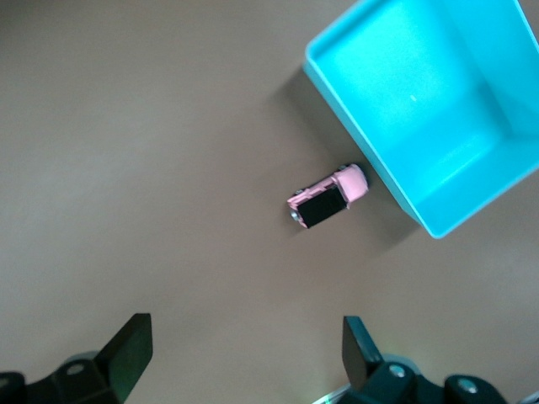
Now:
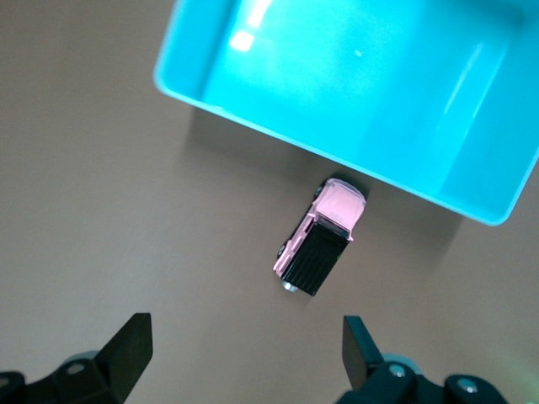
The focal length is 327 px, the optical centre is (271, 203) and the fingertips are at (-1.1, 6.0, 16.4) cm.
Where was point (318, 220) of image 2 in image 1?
[337, 185]
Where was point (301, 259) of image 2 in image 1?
[313, 203]
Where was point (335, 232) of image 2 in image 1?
[343, 198]
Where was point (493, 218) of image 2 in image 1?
[435, 233]
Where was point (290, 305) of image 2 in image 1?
[281, 230]
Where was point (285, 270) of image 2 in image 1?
[300, 204]
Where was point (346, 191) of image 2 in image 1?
[360, 177]
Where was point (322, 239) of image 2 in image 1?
[332, 198]
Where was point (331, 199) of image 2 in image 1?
[349, 177]
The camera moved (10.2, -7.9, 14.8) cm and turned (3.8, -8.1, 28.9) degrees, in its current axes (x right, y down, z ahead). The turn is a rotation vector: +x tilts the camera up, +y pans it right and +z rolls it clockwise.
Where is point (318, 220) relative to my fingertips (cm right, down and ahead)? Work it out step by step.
In image 1: (337, 185)
Lens distortion: small
Corrected for the turn = (337, 185) rotated by (-3.8, 8.1, -28.9) degrees = (372, 163)
Parallax in y = 163 - 220 = -57 px
Pixels from centre = 163 - 203 = -40 px
Depth = (focal length * move down - pixels from centre * move ahead) / parallax = (327 * (-7.9) - (-40) * 14.8) / (-57) = (-2583.3 - (-592)) / (-57) = -1991.3 / (-57) = 34.9 cm
Right of the camera = (x - centre x) * depth / focal length = (318 - 271) * 34.9 / 327 = 5.0 cm
Down from the camera = (y - centre y) * depth / focal length = (220 - 203) * 34.9 / 327 = 1.8 cm
Offset = (right, down, depth) - fingertips = (5.0, 1.8, 34.9) - (-1.1, 6.0, 16.4) = (6.1, -4.2, 18.5) cm
Between the fingers? no
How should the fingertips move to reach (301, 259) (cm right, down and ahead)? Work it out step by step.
In image 1: (313, 203)
Lens distortion: small
Corrected for the turn = (313, 203) rotated by (-3.8, 8.1, -28.9) degrees = (359, 192)
Parallax in y = 192 - 259 = -67 px
Pixels from centre = 192 - 203 = -11 px
Depth = (focal length * move down - pixels from centre * move ahead) / parallax = (327 * (-7.9) - (-11) * 14.8) / (-67) = (-2583.3 - (-162.8)) / (-67) = -2420.5 / (-67) = 36.1 cm
Right of the camera = (x - centre x) * depth / focal length = (301 - 271) * 36.1 / 327 = 3.3 cm
Down from the camera = (y - centre y) * depth / focal length = (259 - 203) * 36.1 / 327 = 6.2 cm
Offset = (right, down, depth) - fingertips = (3.3, 6.2, 36.1) - (-1.1, 6.0, 16.4) = (4.4, 0.2, 19.7) cm
Between the fingers? no
